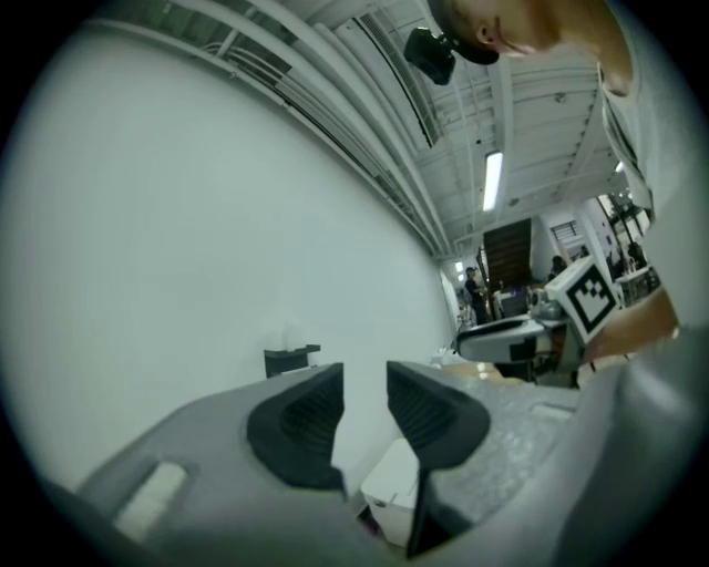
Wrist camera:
[request] camera to point [259, 297] distance pls
a: 25 centimeters
b: 101 centimeters
c: 50 centimeters
[reply] c
[request] i need the depth for point [340, 334]
a: 76 centimeters
b: 266 centimeters
c: 142 centimeters
[reply] a
[request] How far does point [211, 310] lie from the point of view of this shot?
a: 74 centimeters
b: 305 centimeters
c: 37 centimeters
d: 151 centimeters
[reply] c
[request] Along the viewing direction, how far away is point [318, 148]?
a: 44 centimeters
b: 101 centimeters
c: 67 centimeters
[reply] b
